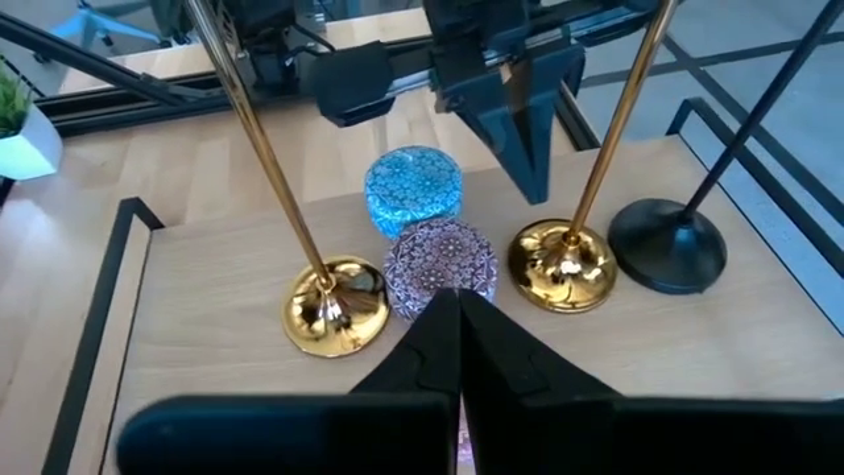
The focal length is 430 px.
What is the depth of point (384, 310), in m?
0.255
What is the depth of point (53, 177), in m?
0.552
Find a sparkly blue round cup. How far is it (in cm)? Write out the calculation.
Pixel: (414, 178)
Endpoints: (367, 204), (459, 169)
Size in pixels = sqrt((459 - 367)**2 + (204 - 169)**2) = 98 px
Real size ~ 6.2 cm
Depth = focal length * real size / size in pixels = 430 * 6.2 / 98 = 27.2 cm
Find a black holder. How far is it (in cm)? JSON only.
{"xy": [666, 242], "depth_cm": 26.2}
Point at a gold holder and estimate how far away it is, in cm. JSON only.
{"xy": [561, 261], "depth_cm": 25.7}
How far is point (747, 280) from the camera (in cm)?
25.8
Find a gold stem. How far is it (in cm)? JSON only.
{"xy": [218, 45], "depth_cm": 12.2}
